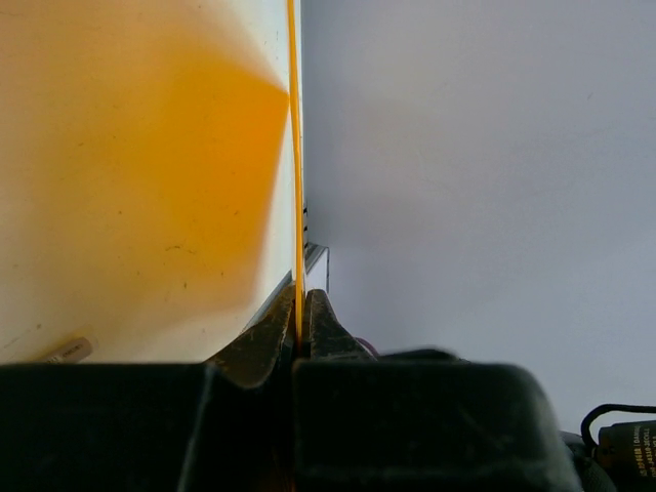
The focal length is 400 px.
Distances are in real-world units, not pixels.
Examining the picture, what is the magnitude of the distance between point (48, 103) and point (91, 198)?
0.05 meters

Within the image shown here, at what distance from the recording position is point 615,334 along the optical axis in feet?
1.74

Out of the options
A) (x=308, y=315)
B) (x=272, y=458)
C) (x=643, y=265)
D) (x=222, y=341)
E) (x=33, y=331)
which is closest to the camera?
(x=272, y=458)

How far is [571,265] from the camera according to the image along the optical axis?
0.51 m

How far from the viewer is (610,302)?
51.4cm

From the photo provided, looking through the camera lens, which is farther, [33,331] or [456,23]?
[456,23]

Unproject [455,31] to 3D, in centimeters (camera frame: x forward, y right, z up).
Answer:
(42.0, 14.3, 23.0)

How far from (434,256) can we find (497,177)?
142 millimetres

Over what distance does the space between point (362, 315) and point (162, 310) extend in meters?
0.44

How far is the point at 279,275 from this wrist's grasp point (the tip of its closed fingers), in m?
0.35

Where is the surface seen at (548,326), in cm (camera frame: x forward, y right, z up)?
(56.5, 32.3, -10.8)

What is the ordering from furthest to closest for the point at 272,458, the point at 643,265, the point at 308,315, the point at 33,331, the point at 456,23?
the point at 643,265 → the point at 456,23 → the point at 33,331 → the point at 308,315 → the point at 272,458

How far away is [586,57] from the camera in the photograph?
39.6 centimetres

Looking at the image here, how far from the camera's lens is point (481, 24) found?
1.344 feet

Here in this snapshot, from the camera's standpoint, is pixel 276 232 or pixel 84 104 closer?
pixel 84 104

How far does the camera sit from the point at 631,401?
56.7cm

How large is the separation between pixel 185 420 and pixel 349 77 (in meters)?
0.50

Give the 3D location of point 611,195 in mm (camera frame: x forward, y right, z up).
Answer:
(452, 331, 62)

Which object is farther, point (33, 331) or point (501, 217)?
point (501, 217)

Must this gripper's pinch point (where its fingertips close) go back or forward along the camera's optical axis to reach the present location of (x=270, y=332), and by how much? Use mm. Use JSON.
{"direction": "back", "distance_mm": 53}

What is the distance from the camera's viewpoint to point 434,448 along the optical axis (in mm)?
29

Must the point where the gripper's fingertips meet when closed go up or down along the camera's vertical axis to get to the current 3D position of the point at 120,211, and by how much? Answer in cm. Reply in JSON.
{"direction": "up", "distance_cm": 3.9}

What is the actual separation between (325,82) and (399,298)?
1.109 feet

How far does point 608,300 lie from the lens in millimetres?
513

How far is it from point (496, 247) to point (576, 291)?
0.12 metres

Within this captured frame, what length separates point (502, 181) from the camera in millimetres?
486

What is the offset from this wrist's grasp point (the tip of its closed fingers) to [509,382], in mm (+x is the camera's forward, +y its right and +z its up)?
(-117, 21, 6)
